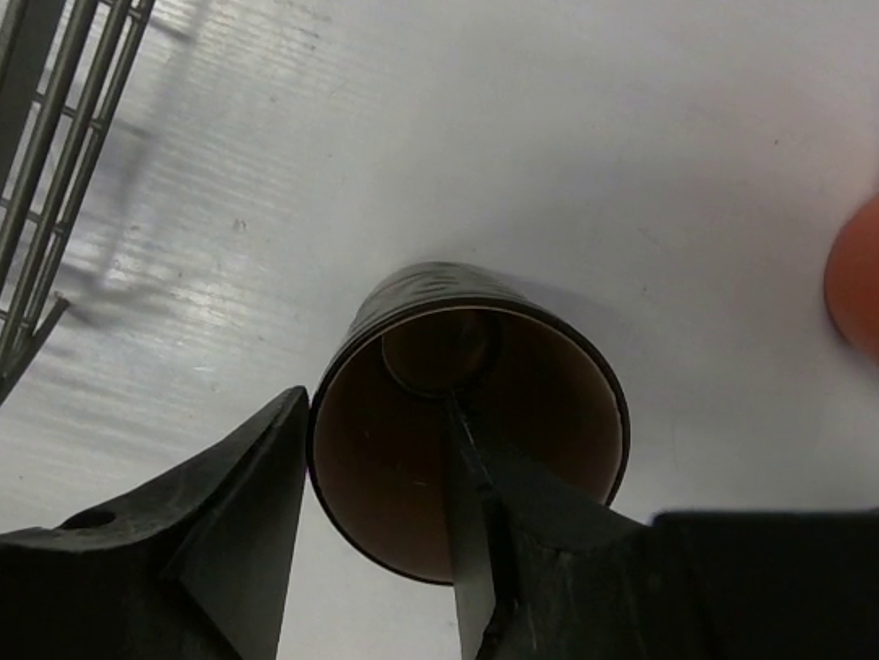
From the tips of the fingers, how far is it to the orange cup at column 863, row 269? 6.1in
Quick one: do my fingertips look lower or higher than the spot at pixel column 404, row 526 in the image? higher
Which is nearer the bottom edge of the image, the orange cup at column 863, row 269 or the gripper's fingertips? the gripper's fingertips
